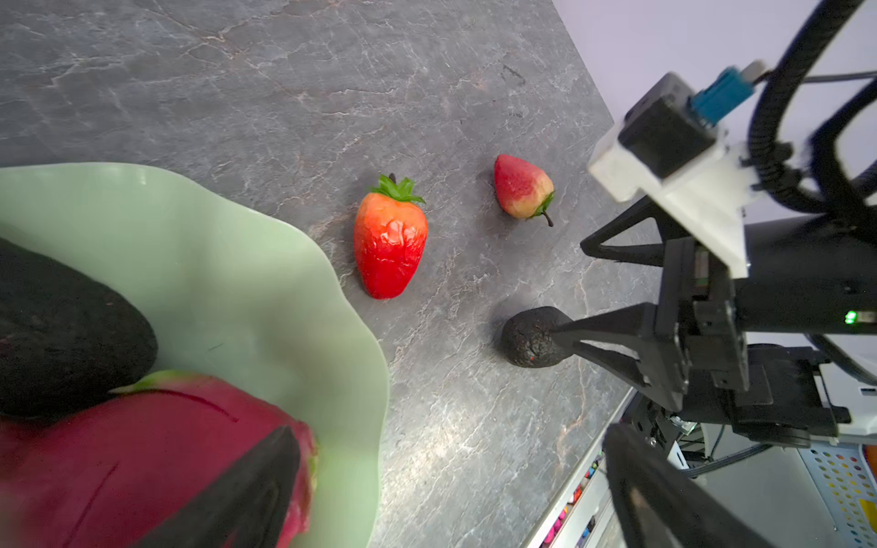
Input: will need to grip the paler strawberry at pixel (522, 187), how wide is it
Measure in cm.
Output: Approx. 6.1 centimeters
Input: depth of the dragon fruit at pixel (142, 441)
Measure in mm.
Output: Approx. 108 millimeters
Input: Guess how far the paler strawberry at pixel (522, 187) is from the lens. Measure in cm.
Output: Approx. 31.3 centimeters
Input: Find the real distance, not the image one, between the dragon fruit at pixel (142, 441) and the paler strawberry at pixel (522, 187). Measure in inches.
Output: Approx. 12.1 inches
